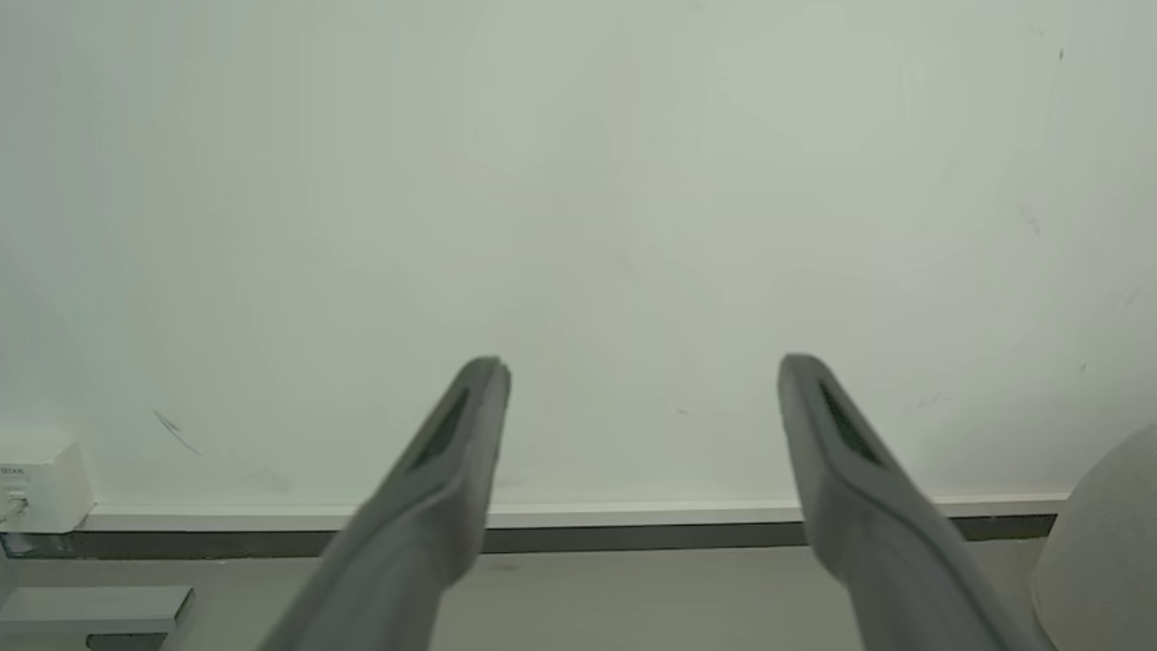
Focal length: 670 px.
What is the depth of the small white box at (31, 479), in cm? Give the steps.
Actual size ≈ 10.6 cm
Edge pixels: (18, 434), (47, 533)
Apparent size = √((47 - 18)² + (533 - 434)²) = 103 px
Depth = focal length · actual size / apparent size = 670 · 10.6 / 103 = 69.0 cm
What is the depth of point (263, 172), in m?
0.598
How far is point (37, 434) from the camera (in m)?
0.671
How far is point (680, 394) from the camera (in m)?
0.739
